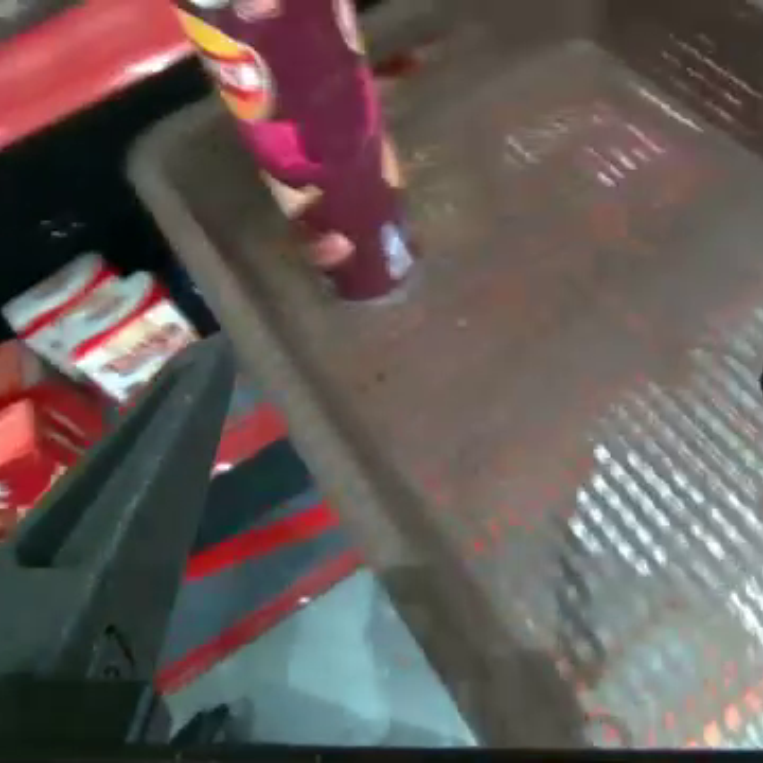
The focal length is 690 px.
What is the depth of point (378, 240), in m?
0.382
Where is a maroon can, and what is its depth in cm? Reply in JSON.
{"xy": [280, 45], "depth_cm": 27.1}
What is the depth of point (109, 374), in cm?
64.1
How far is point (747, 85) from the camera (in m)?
0.431
